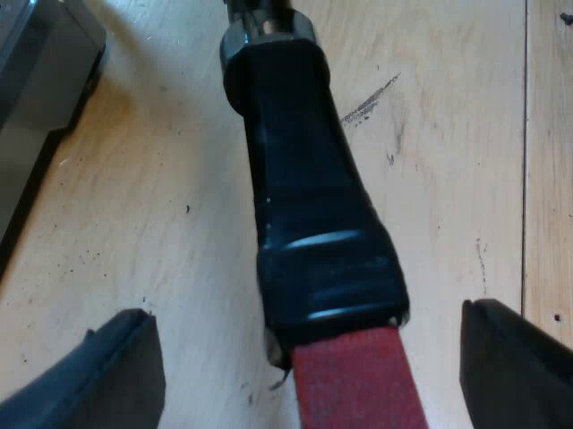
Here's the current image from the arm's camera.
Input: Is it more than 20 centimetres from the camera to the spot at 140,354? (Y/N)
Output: N
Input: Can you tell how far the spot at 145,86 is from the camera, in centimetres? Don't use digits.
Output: thirty-two centimetres
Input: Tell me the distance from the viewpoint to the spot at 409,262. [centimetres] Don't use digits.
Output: twenty-seven centimetres
